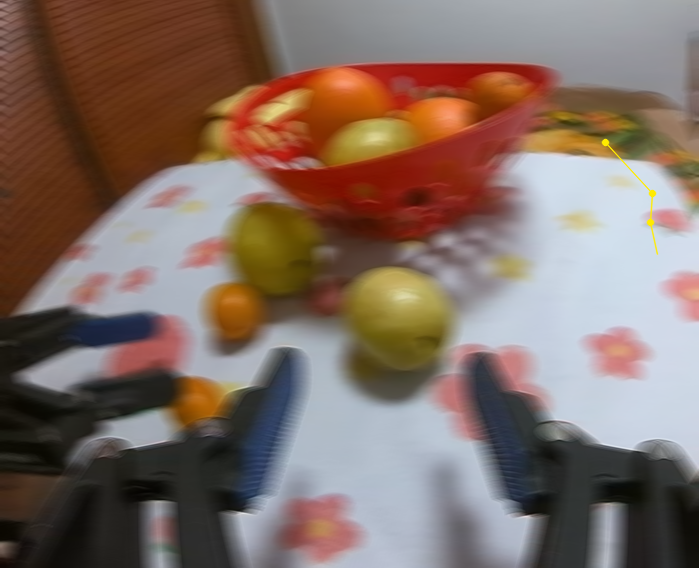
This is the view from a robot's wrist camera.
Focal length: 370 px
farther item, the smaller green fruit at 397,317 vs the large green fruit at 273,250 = large green fruit
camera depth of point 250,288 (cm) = 23.1
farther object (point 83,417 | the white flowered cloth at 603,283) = white flowered cloth at 603,283
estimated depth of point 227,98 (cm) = 109.1
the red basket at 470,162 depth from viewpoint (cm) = 17.5
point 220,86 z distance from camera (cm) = 105.3
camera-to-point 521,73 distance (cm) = 23.8
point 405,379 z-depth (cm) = 18.5
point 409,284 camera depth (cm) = 16.8
